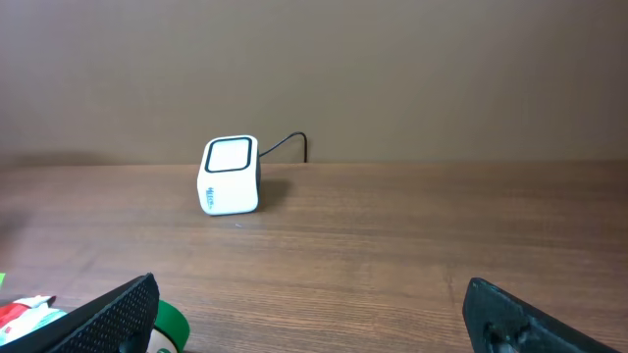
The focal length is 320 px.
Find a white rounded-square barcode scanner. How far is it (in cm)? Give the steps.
Location: (228, 181)
Edge pixels: (198, 175), (259, 175)
Apparent size = 259 - 198 = 61 px
Physical size ~ 9.3 cm
Distance from the camera = focal length * physical size / apparent size = 320 * 9.3 / 61 = 48.8 cm
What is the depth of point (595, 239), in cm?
37.5
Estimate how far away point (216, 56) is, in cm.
58.3
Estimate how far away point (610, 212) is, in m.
0.421
